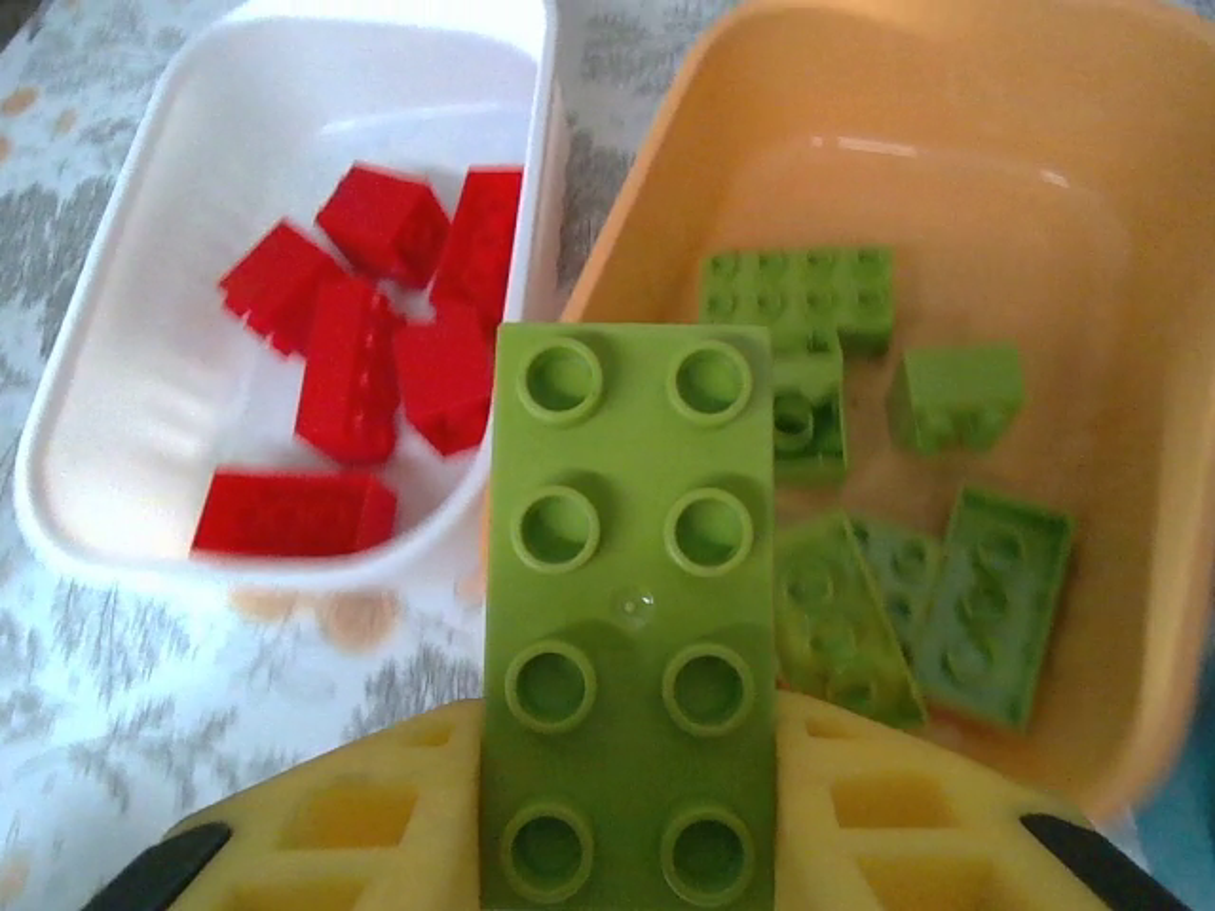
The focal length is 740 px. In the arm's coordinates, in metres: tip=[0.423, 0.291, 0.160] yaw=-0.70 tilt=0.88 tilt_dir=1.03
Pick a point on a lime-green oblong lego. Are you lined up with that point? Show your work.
Lime-green oblong lego: pixel (627, 608)
Spot straight below the gripper: (622, 737)
Error right in the picture ≈ 0.004 m
Error up in the picture ≈ 0.012 m
Picture right, in the arm's axes = (cos(yaw), sin(yaw)) = (cos(-0.70), sin(-0.70)) = (0.765, -0.644)
Picture up, in the arm's axes = (-sin(yaw), cos(yaw)) = (0.644, 0.765)
Move = error right · picture right + error up · picture up = 0.004 · (0.765, -0.644) + 0.012 · (0.644, 0.765) = (0.011, 0.007) m
New position = tip + move = (0.423, 0.291) + (0.011, 0.007) = (0.434, 0.298) m
Distance to move = √(0.011² + 0.007²) = 0.013 m
Lined up (within 0.02 m)? 0.013 < 0.02, so yes
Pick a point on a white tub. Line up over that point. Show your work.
White tub: pixel (76, 456)
Spot straight below the gripper: (622, 737)
Error right in the picture ≈ -0.197 m
Error up in the picture ≈ 0.098 m
Picture right, in the arm's axes = (cos(yaw), sin(yaw)) = (cos(-0.70), sin(-0.70)) = (0.765, -0.644)
Picture up, in the arm's axes = (-sin(yaw), cos(yaw)) = (0.644, 0.765)
Move = error right · picture right + error up · picture up = -0.197 · (0.765, -0.644) + 0.098 · (0.644, 0.765) = (-0.088, 0.202) m
New position = tip + move = (0.423, 0.291) + (-0.088, 0.202) = (0.335, 0.493) m
Distance to move = √((-0.088)² + 0.202²) = 0.220 m
Lined up before the move (within 0.02 m)? 0.220 ≥ 0.02, so no
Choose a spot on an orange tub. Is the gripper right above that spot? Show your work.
Orange tub: pixel (798, 76)
Spot straight below the gripper: (622, 737)
Error right in the picture ≈ 0.051 m
Error up in the picture ≈ 0.226 m
Picture right, in the arm's axes = (cos(yaw), sin(yaw)) = (cos(-0.70), sin(-0.70)) = (0.765, -0.644)
Picture up, in the arm's axes = (-sin(yaw), cos(yaw)) = (0.644, 0.765)
Move = error right · picture right + error up · picture up = 0.051 · (0.765, -0.644) + 0.226 · (0.644, 0.765) = (0.185, 0.140) m
New position = tip + move = (0.423, 0.291) + (0.185, 0.140) = (0.608, 0.431) m
Distance to move = √(0.185² + 0.140²) = 0.232 m
Lined up (within 0.02 m)? 0.232 ≥ 0.02, so no
